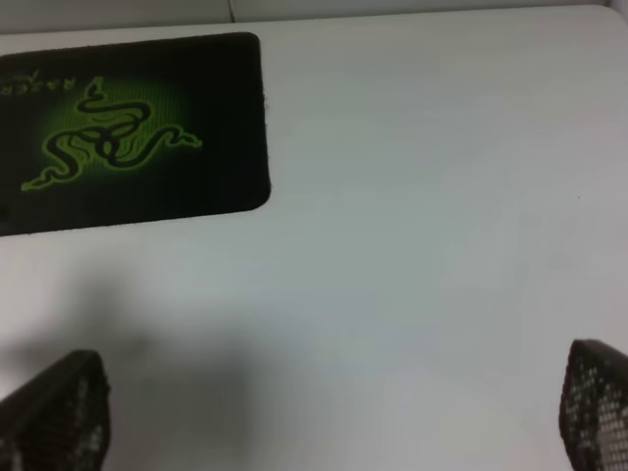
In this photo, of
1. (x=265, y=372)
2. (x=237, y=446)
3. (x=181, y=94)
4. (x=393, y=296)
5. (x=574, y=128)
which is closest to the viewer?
(x=237, y=446)

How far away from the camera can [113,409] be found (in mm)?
385

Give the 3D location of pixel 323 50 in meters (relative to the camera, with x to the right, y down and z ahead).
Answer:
(0.007, -0.189, 0.612)

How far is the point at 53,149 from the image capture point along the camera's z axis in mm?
534

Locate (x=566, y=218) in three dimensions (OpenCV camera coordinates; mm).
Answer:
(194, -14, 467)

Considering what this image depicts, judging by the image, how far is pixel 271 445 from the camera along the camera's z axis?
36.8 cm

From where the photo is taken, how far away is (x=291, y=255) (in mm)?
455

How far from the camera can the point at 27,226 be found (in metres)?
0.482

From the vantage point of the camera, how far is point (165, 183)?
0.506 m

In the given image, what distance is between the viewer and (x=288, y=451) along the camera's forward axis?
365 millimetres

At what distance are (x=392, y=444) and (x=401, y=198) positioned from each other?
0.652 ft

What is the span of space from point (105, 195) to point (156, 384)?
0.181 meters

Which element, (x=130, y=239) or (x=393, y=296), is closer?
(x=393, y=296)

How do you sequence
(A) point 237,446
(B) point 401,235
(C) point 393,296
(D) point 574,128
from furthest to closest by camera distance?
(D) point 574,128 > (B) point 401,235 > (C) point 393,296 > (A) point 237,446

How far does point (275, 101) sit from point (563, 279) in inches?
11.82

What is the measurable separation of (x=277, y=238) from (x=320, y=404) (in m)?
0.138

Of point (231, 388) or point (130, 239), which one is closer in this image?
point (231, 388)

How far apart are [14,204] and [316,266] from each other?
0.258m

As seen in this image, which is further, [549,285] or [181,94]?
[181,94]

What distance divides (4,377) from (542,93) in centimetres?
49.8

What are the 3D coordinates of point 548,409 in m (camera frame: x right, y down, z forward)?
(0.144, 0.108, 0.376)

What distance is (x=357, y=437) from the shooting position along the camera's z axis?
36.9 cm

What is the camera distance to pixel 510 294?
427 mm
